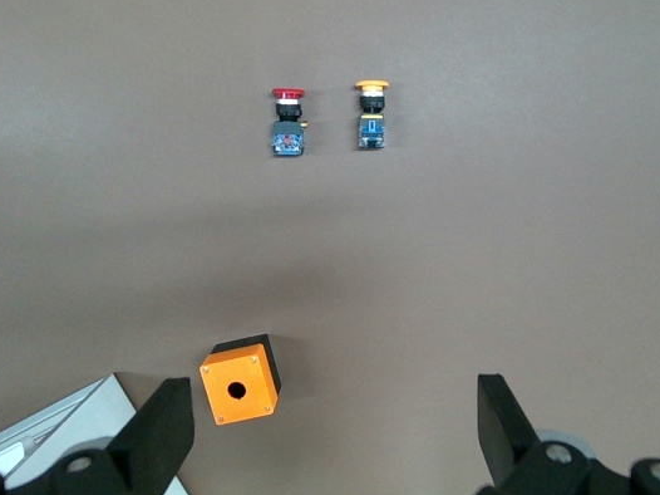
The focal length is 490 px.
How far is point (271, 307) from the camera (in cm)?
62.8
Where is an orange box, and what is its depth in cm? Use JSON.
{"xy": [240, 380], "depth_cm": 57.8}
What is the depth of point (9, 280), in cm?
61.7
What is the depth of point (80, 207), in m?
0.604
